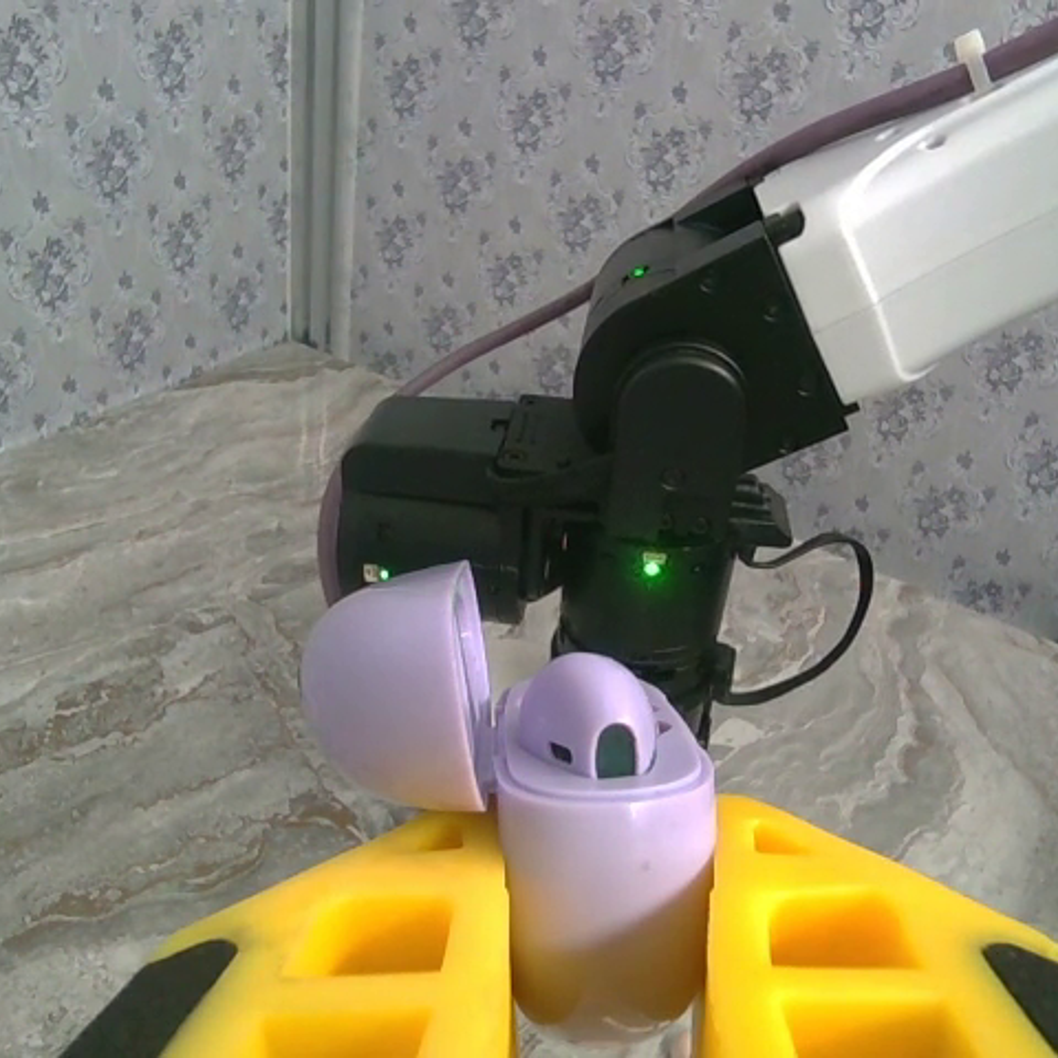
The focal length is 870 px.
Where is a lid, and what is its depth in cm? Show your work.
Position in the image: (393, 682)
Edges: (382, 583), (409, 804)
Size in the image = √((409 − 382)² + (804 − 583)²) = 223 px
Physical size ≈ 2.1 cm
Depth = focal length × physical size / size in the image = 870 × 2.1 / 223 = 8.2 cm
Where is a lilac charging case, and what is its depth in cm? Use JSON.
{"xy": [594, 772], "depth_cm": 7.3}
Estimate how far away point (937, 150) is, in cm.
20.4
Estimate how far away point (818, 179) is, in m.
0.220
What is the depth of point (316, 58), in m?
0.704
